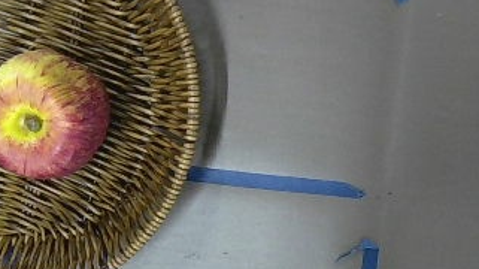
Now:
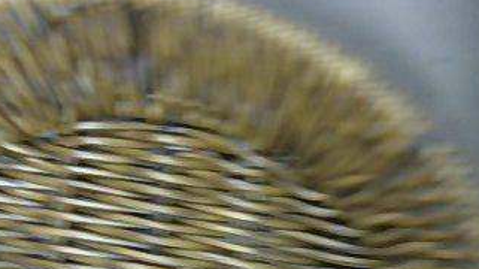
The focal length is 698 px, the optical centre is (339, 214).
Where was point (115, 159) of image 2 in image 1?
out of view
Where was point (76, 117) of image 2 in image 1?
out of view
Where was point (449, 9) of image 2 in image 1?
out of view
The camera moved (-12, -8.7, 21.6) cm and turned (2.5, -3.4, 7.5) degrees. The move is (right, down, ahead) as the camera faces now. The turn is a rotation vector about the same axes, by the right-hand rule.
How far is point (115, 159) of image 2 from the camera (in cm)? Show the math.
Same point in image 1: out of view, so can't triangulate
Depth ≈ 22.6 cm
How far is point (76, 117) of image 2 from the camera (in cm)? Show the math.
Same point in image 1: out of view, so can't triangulate
Depth ≈ 22.2 cm
